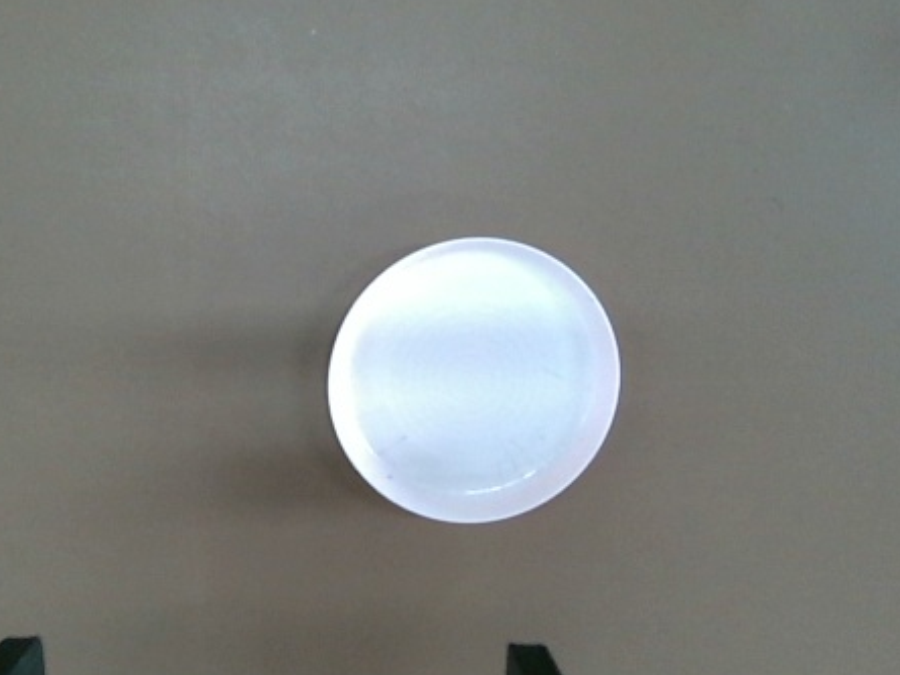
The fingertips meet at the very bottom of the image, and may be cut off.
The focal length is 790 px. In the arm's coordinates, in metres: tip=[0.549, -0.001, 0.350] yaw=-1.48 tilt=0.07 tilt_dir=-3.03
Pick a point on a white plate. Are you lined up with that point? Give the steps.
White plate: pixel (477, 380)
Spot straight below the gripper: (310, 368)
Gap right in the image ~ 0.109 m
Gap up in the image ~ -0.009 m
Image right, in the arm's axes = (cos(yaw), sin(yaw)) = (cos(-1.48), sin(-1.48)) = (0.091, -0.996)
Image up, in the arm's axes = (-sin(yaw), cos(yaw)) = (0.996, 0.091)
Move = gap right * image right + gap up * image up = 0.109 * (0.091, -0.996) + (-0.009) * (0.996, 0.091) = (0.001, -0.109) m
Target = tip + move = (0.549, -0.001) + (0.001, -0.109) = (0.550, -0.110) m
Length of the move = sqrt(0.001**2 + (-0.109)**2) = 0.109 m
Lined up (within 0.02 m)? 0.109 >= 0.02, so no
